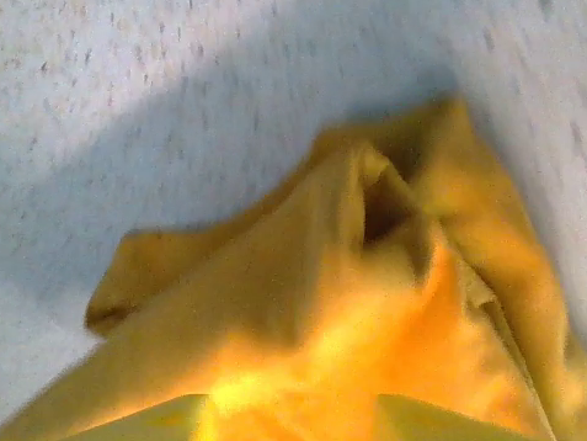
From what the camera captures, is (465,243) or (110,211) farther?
(110,211)

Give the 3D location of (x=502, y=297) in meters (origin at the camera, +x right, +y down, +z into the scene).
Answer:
(0.061, 0.022, 0.139)

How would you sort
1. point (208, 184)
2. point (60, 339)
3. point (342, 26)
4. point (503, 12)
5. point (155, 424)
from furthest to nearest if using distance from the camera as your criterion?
point (60, 339) → point (208, 184) → point (342, 26) → point (503, 12) → point (155, 424)

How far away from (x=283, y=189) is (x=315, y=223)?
4.6cm

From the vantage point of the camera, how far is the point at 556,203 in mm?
135

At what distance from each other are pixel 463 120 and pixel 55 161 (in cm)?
19.4

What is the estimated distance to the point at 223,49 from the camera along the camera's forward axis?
0.535 feet

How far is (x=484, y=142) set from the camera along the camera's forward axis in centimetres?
13.6

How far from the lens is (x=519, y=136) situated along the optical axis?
0.13 m

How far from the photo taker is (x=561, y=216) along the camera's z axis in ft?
0.45

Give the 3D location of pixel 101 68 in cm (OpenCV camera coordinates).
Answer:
(-7.7, -6.1, 19.3)

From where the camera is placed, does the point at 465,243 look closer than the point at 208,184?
Yes

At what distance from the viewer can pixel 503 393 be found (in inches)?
5.34

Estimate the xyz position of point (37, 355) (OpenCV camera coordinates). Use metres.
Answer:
(-0.200, 0.105, 0.367)

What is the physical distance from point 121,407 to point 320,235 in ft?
0.26

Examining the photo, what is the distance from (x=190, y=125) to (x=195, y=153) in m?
0.01

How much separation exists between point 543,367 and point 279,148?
0.356 ft

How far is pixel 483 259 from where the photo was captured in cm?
13.6

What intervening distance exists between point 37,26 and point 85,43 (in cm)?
2.7

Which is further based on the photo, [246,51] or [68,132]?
[68,132]

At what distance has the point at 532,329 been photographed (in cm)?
13.8

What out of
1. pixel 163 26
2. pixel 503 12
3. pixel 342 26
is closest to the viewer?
pixel 503 12

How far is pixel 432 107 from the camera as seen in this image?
0.14 meters
